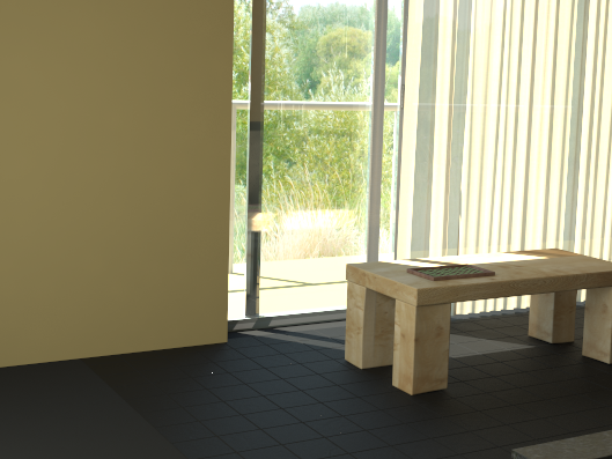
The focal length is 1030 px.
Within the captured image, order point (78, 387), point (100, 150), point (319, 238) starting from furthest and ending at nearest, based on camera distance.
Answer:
1. point (319, 238)
2. point (100, 150)
3. point (78, 387)

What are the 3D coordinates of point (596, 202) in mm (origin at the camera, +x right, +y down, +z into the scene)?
(1512, -138, 5282)

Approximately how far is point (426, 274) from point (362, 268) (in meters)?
0.28

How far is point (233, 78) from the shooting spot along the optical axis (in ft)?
14.7

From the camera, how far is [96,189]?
4.09m

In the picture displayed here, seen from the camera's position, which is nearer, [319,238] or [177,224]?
[177,224]

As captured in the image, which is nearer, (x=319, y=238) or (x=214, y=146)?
(x=214, y=146)

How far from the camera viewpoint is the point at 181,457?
3150 millimetres

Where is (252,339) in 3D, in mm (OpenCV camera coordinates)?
(-230, 478, 4512)

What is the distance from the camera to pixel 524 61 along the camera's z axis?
493cm

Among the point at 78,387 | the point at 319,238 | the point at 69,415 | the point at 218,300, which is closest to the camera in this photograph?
the point at 69,415

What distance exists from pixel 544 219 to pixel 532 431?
6.31 feet

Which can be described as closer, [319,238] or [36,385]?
[36,385]

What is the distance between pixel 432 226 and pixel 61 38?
191 centimetres

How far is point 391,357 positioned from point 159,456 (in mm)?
1286

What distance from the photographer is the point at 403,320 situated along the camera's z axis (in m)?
3.81

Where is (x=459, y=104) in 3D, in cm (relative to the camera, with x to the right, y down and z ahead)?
(73, -59, 480)

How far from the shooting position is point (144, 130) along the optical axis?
13.6ft

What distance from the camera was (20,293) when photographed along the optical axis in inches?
158

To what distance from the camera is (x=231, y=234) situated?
15.0 feet

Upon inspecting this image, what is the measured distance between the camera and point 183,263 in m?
4.31

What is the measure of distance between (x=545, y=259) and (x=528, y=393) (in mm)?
759

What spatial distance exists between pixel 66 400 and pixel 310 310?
1472mm
